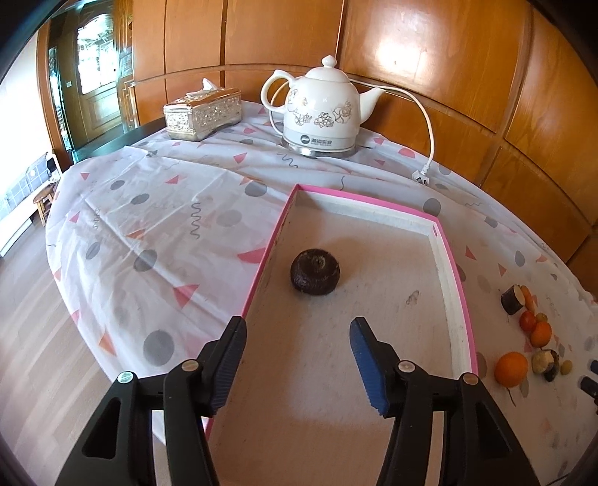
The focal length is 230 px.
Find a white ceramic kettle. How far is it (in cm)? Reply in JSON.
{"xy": [324, 110], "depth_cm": 32.6}
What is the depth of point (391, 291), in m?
0.21
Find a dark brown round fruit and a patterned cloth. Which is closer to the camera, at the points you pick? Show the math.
Dark brown round fruit: pixel (314, 268), depth ≈ 19.1 cm
Patterned cloth: pixel (159, 230), depth ≈ 24.2 cm
Depths: 19.1 < 24.2
Closer: dark brown round fruit
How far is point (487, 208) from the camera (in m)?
0.35
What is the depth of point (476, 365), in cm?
13.1
